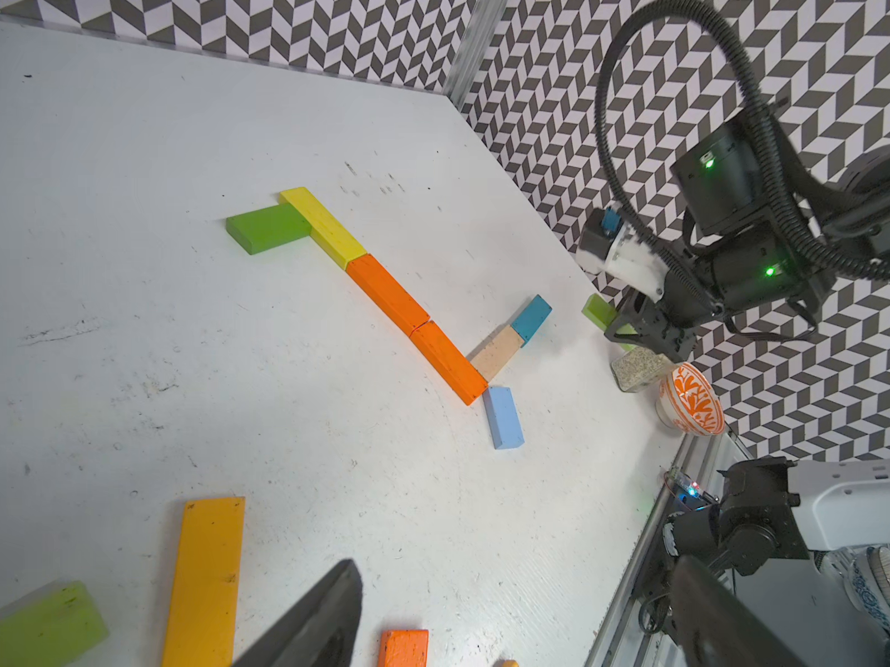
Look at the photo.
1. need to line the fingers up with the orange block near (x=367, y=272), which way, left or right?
left
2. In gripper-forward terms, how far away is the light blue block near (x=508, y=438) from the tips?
239 mm
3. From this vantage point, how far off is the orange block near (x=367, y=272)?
378 mm
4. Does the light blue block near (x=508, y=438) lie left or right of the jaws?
right
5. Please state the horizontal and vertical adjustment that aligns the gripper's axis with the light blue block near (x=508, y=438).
right by 12 mm, down by 155 mm
